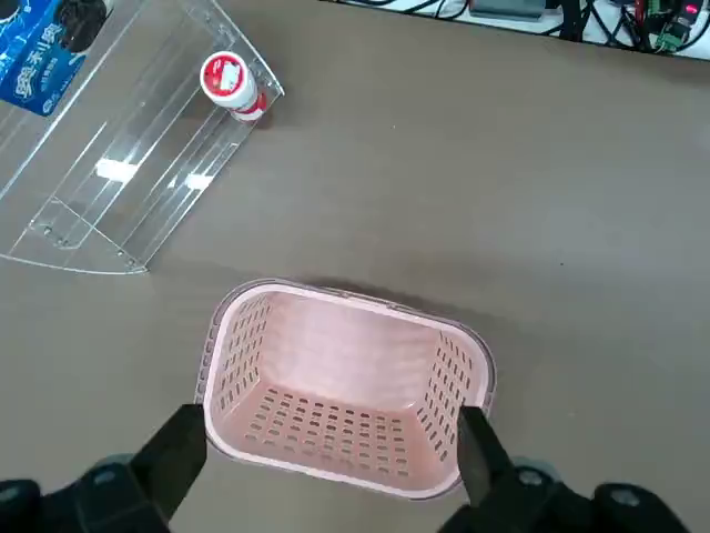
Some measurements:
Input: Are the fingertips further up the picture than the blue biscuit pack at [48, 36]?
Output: no
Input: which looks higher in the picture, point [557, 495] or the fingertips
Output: the fingertips
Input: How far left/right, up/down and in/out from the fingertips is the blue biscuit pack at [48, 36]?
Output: 240 millimeters left, 213 millimeters up, 208 millimeters forward
